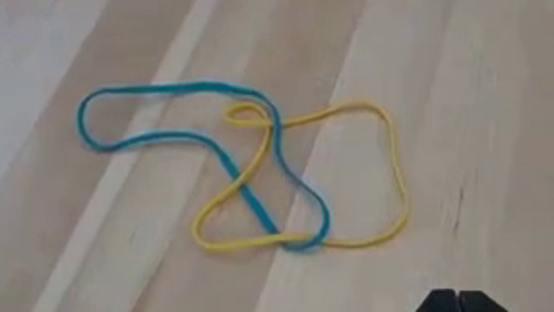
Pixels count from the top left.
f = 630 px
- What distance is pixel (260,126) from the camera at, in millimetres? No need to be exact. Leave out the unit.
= 315
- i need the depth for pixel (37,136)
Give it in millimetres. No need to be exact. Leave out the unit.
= 336
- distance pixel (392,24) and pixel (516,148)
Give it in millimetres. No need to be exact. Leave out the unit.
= 99
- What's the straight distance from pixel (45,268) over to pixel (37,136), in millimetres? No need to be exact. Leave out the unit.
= 73
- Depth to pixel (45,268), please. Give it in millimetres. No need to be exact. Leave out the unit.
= 295
